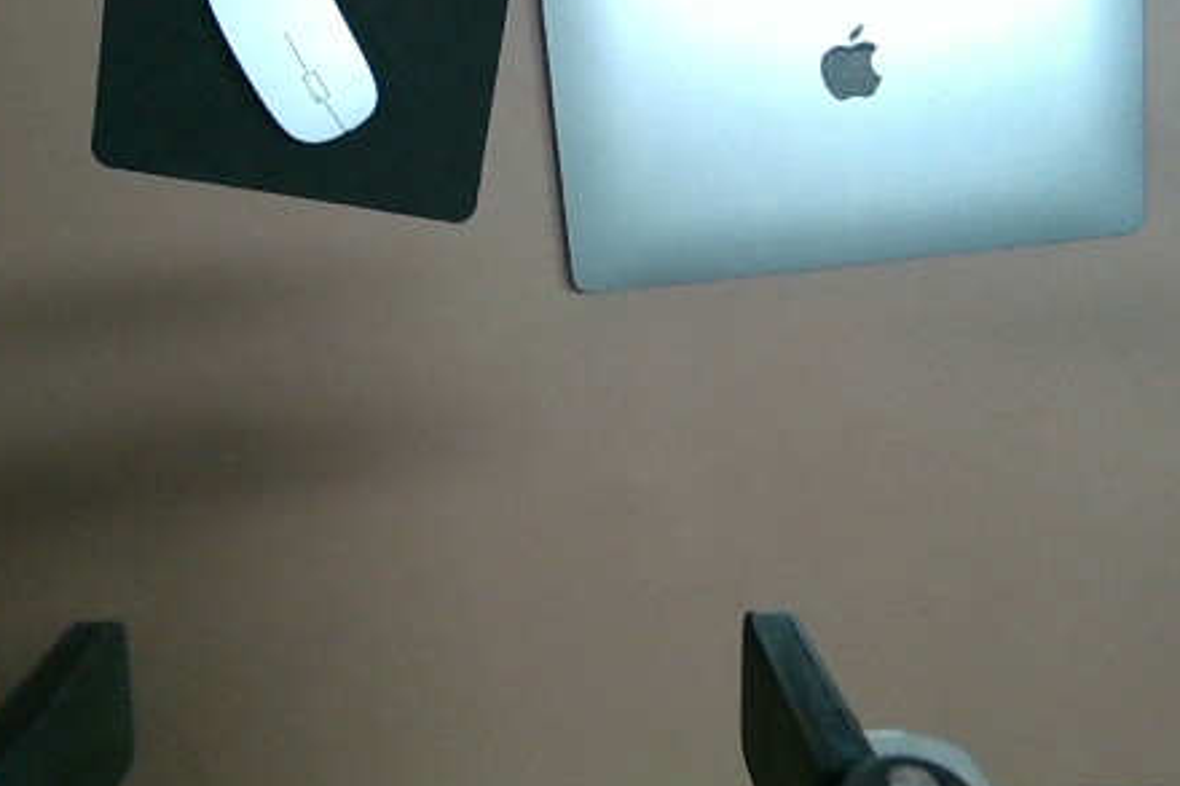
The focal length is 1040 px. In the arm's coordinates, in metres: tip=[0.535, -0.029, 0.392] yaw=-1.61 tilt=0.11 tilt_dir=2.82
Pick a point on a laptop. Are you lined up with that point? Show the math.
Laptop: at (854, 54)
Spot straight below the gripper: (510, 221)
Gap right in the picture ≈ 0.179 m
Gap up in the picture ≈ 0.084 m
Picture right, in the arm's axes = (cos(yaw), sin(yaw)) = (cos(-1.61), sin(-1.61)) = (-0.039, -0.999)
Picture up, in the arm's axes = (-sin(yaw), cos(yaw)) = (0.999, -0.039)
Move = gap right * picture right + gap up * picture up = 0.179 * (-0.039, -0.999) + 0.084 * (0.999, -0.039) = (0.077, -0.182) m
Goal = tip + move = (0.535, -0.029) + (0.077, -0.182) = (0.612, -0.211) m
Length of the move = sqrt(0.077^2 + (-0.182)^2) = 0.198 m
Lined up (within 0.02 m)? 0.198 >= 0.02, so no
